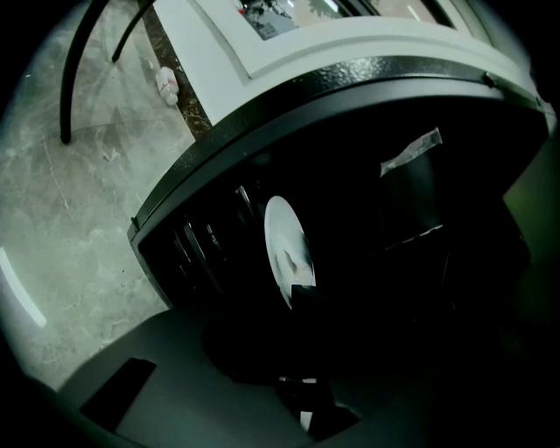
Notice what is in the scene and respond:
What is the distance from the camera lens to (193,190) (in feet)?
0.272

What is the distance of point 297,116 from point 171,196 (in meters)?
0.108

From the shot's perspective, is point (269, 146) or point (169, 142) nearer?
point (269, 146)

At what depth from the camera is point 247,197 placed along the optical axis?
12.5cm

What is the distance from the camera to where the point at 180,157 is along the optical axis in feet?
0.254

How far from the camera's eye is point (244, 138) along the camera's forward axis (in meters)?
0.065

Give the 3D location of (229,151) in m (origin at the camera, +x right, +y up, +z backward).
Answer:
(-0.030, 0.041, -0.069)

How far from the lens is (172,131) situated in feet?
0.981

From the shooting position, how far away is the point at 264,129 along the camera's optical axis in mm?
61

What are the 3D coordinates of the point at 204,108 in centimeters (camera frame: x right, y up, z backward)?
(-25.8, 38.5, -32.4)

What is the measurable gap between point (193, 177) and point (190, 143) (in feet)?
1.463

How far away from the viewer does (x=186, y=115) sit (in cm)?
33.7

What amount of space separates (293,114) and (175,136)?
476 mm

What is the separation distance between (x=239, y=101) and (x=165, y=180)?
16.01 inches

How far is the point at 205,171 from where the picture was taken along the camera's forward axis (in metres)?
0.076
